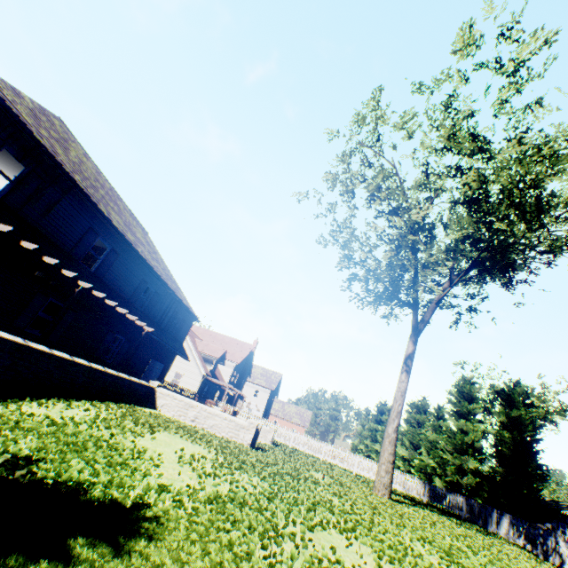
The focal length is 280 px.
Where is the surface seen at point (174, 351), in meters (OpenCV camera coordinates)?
(-8.13, 4.97, 21.06)

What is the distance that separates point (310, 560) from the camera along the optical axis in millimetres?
4262

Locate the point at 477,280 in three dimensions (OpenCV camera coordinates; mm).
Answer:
(12195, -195, 17859)

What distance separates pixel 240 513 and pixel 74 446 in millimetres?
3248

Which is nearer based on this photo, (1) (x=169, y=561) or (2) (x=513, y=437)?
(1) (x=169, y=561)

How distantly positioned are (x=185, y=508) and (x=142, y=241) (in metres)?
18.1

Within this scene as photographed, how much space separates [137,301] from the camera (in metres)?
17.8

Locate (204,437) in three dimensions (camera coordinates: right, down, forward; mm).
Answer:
(-2692, 5219, 9625)

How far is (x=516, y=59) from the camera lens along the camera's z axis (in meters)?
11.8

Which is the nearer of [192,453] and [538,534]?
[192,453]

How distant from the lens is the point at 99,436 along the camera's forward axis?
242 inches

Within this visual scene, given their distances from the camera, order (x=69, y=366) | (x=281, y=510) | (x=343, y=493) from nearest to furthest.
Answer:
(x=281, y=510) < (x=69, y=366) < (x=343, y=493)

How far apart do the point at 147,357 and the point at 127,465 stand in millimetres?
16821

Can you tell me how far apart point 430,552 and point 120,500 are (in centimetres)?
685

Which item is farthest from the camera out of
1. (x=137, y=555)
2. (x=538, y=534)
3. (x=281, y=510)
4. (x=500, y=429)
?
(x=500, y=429)

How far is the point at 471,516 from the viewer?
20.6 m

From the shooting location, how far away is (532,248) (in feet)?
55.5

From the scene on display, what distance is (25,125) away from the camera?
9609mm

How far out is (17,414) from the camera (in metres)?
5.83

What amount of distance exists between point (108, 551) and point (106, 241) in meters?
14.3

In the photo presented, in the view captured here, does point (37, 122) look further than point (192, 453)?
Yes

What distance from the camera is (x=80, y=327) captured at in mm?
14391

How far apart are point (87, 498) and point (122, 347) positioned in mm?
15554
